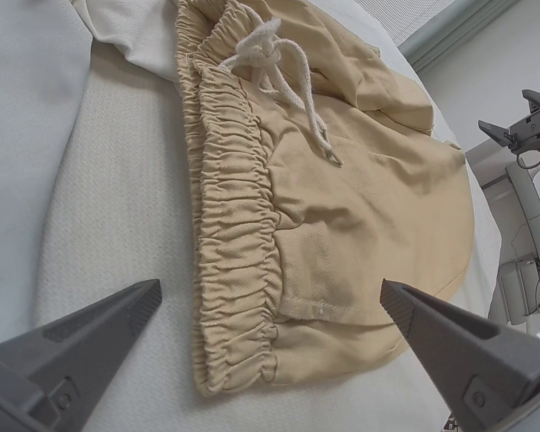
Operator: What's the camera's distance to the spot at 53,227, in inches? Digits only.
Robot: 2.6
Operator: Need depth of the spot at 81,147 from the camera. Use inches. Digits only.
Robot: 3.1
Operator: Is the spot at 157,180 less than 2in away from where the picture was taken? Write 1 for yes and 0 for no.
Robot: 0
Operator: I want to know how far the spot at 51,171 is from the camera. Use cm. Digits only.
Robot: 6.6
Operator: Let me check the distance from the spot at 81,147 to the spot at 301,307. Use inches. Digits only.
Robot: 4.4
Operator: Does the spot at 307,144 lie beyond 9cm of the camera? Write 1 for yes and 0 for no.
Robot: 1
